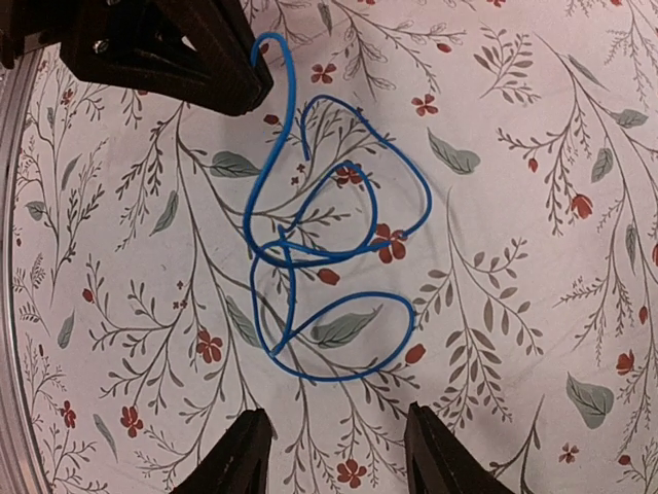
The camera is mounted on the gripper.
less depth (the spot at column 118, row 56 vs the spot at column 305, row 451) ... spot at column 118, row 56
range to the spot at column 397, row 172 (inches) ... 5.9
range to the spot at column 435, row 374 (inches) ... 5.3
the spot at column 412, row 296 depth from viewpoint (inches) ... 5.6
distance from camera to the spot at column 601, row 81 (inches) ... 5.4
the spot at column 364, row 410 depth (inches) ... 5.4
